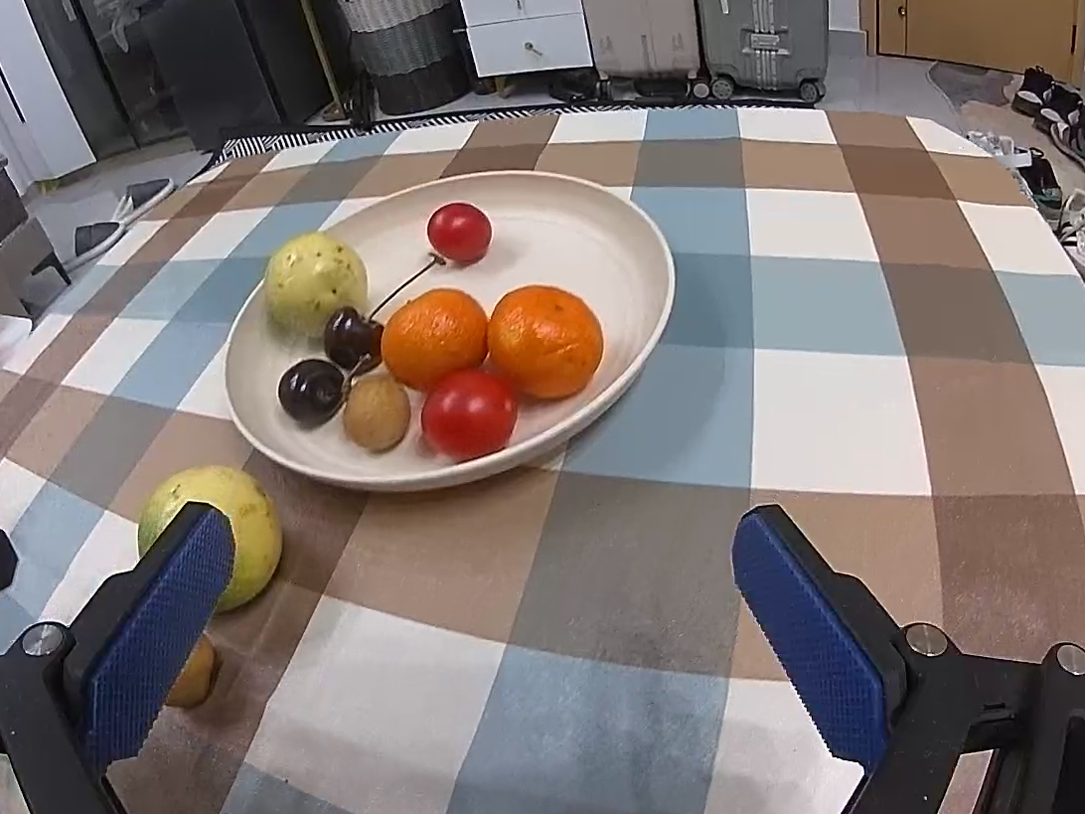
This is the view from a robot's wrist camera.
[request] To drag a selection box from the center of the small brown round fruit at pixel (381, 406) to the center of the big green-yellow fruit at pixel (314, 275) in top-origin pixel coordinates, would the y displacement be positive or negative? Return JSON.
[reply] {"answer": "negative"}
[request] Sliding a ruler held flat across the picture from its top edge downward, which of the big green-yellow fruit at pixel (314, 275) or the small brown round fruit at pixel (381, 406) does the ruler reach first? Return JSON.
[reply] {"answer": "the big green-yellow fruit"}
